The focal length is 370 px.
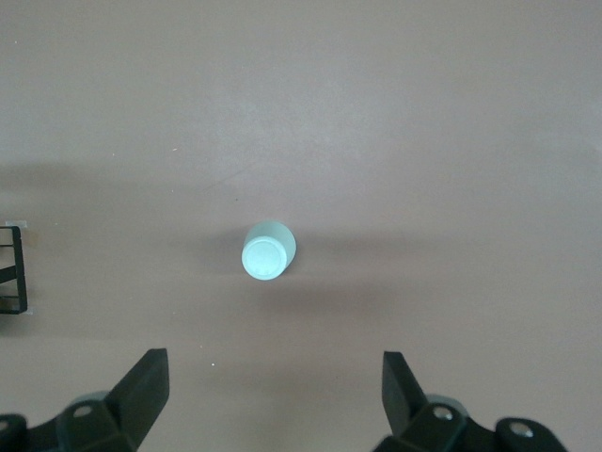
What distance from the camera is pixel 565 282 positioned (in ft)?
1.756

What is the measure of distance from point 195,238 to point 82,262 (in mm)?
175

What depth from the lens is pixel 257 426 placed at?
1.882ft

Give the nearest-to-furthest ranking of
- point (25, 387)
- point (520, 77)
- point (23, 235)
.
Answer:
point (520, 77) < point (23, 235) < point (25, 387)

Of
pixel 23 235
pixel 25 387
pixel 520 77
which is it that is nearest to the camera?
pixel 520 77

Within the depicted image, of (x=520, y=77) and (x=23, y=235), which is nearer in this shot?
(x=520, y=77)

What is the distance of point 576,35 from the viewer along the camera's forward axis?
486 millimetres

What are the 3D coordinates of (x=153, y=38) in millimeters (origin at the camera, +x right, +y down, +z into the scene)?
(-204, -258, 491)

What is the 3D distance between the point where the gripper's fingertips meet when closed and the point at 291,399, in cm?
45.4

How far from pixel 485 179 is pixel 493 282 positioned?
15.2cm

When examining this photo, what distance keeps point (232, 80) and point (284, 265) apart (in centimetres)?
26.3

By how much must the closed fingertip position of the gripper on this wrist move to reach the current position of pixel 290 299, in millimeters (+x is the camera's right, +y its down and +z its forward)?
(-9, 48, 380)

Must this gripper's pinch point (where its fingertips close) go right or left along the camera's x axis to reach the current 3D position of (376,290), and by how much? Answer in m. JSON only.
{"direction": "right", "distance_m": 0.119}

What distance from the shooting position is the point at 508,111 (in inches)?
19.72

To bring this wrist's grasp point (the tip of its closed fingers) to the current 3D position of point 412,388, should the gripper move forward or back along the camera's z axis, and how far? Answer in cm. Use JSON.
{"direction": "back", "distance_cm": 4.6}

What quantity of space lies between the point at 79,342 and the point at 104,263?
0.443ft

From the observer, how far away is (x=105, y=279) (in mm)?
542

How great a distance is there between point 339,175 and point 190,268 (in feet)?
0.842

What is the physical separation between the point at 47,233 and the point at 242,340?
0.329 meters

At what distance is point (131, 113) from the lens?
1.661 feet

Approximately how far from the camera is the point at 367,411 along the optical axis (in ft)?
1.864

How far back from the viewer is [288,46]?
49.1 centimetres

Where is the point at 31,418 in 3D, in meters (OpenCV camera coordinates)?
(-0.432, 0.304, 0.575)

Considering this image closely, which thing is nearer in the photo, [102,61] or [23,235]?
[102,61]

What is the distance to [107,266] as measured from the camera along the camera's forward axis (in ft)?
1.767

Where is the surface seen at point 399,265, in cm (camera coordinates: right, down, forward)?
(14.1, 5.5, 53.4)

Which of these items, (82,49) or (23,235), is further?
(23,235)
